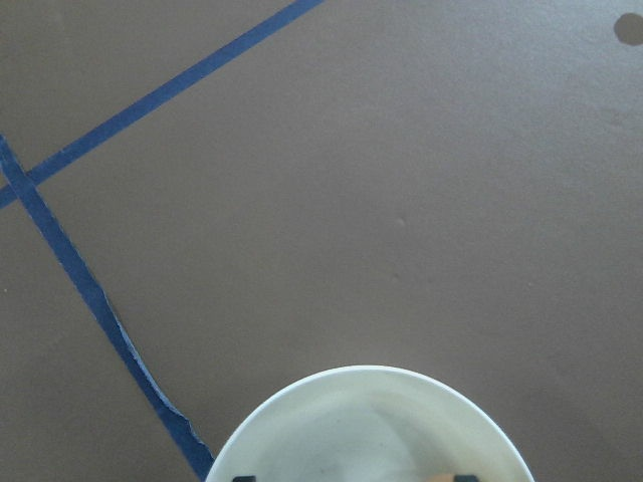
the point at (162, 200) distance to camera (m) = 0.241
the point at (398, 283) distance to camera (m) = 0.229
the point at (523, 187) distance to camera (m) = 0.244
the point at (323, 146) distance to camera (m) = 0.250
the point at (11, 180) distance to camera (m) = 0.243
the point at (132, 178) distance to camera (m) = 0.244
